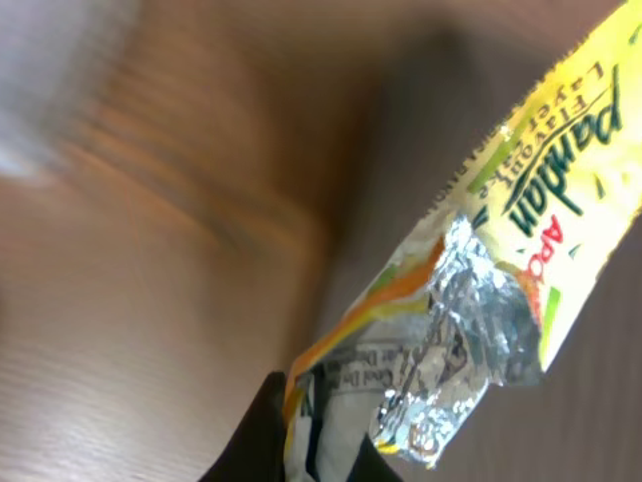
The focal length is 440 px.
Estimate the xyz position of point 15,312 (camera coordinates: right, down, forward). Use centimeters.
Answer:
(-13.3, 3.1, 18.0)

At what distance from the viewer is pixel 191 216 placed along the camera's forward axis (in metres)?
0.21

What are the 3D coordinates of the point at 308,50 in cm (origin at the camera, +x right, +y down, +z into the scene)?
(-0.7, -10.3, 23.5)

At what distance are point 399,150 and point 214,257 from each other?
0.382 ft

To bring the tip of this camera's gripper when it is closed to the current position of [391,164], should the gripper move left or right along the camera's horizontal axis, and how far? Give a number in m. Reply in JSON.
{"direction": "right", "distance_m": 0.044}

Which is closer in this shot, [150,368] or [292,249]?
[150,368]

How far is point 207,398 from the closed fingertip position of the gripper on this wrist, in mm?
121

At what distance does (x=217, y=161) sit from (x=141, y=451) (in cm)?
13.9

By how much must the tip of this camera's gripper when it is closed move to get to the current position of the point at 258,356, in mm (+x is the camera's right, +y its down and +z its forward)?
(-24, 22, 114)

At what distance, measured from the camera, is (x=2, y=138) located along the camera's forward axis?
186 mm

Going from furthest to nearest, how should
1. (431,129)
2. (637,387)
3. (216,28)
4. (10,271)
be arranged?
1. (637,387)
2. (431,129)
3. (216,28)
4. (10,271)

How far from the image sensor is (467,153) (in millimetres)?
256

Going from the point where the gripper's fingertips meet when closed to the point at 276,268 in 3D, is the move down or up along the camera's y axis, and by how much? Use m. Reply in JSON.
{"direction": "up", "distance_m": 0.020}

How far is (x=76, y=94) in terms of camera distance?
0.20m

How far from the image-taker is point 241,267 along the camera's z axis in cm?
21.1

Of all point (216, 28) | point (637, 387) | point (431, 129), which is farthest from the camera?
point (637, 387)

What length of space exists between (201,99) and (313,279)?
106 mm

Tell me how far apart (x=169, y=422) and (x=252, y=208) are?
107mm

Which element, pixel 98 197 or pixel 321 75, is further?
pixel 321 75

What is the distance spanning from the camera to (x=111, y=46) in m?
0.20

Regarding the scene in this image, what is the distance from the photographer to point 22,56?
192mm

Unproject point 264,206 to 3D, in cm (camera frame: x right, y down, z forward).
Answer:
(-2.9, -1.7, 21.8)

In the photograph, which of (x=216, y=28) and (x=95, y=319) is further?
(x=216, y=28)

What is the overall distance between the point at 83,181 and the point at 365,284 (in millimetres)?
145

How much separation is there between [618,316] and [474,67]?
176mm

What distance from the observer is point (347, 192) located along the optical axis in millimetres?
232

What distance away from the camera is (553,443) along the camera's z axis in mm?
251
